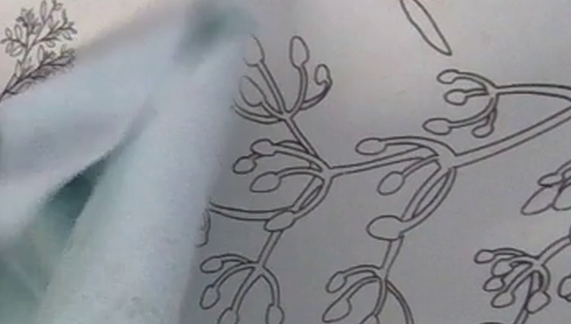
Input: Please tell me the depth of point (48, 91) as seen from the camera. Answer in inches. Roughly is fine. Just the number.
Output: 5
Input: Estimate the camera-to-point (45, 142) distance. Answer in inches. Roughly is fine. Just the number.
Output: 5
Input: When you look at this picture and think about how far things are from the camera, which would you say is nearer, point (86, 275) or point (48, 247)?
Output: point (86, 275)
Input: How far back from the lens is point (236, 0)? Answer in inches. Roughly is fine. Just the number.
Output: 5
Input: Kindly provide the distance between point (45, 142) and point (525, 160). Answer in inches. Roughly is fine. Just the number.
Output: 3
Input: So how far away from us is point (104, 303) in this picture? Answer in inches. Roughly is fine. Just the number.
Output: 5
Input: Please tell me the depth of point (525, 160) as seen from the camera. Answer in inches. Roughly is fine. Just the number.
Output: 4
